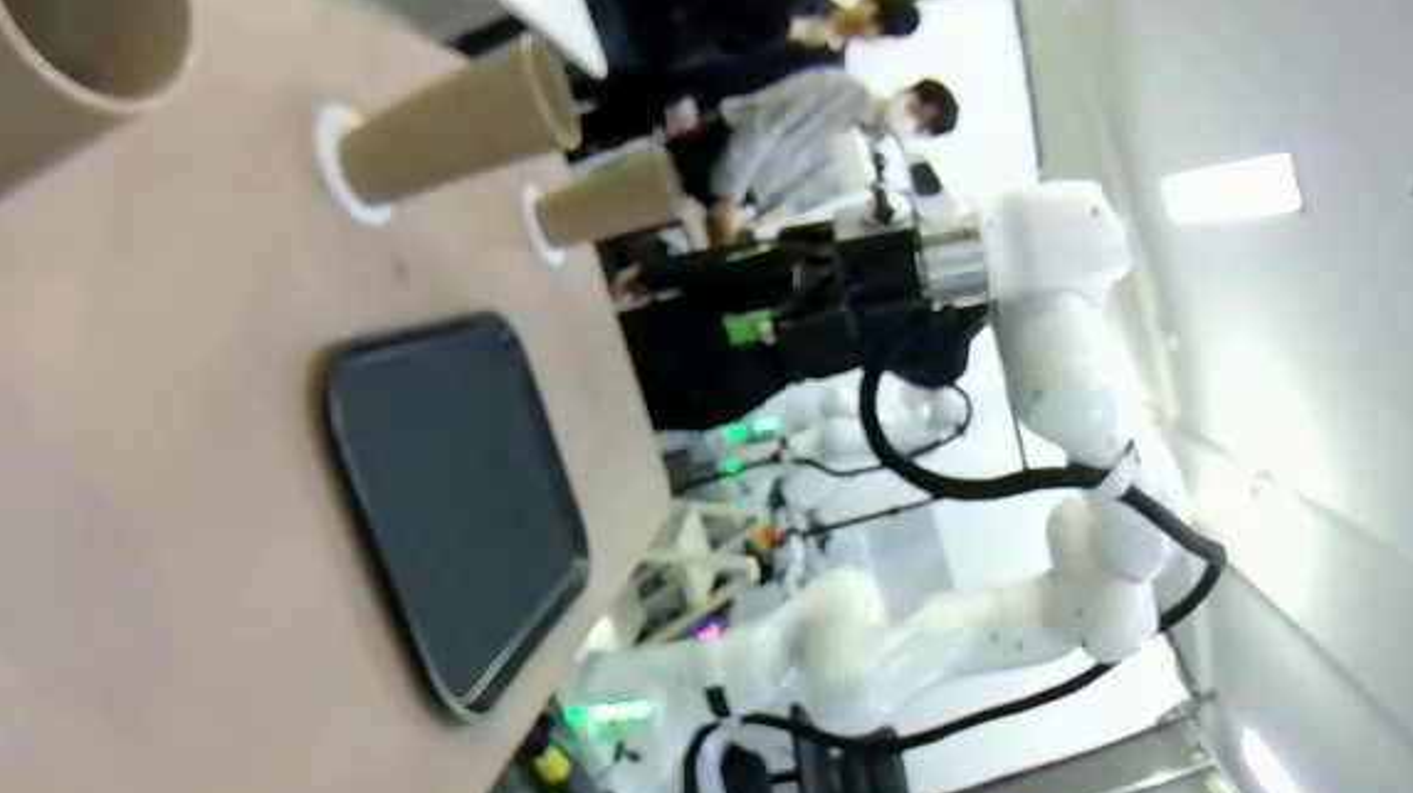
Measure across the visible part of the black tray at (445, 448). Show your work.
Physical size ≈ 26.0 cm
Edges: (406, 335), (519, 667)
Size in pixels = √((519 − 406)² + (667 − 335)²) = 351 px
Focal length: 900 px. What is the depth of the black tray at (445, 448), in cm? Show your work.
Distance from the camera = focal length × physical size ÷ size in pixels = 900 × 26.0 ÷ 351 = 66.7 cm
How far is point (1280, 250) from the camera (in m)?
2.48
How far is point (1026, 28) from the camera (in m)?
3.30
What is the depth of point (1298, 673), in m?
3.04
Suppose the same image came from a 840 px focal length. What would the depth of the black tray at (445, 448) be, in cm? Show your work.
Distance from the camera = focal length × physical size ÷ size in pixels = 840 × 26.0 ÷ 351 = 62.2 cm
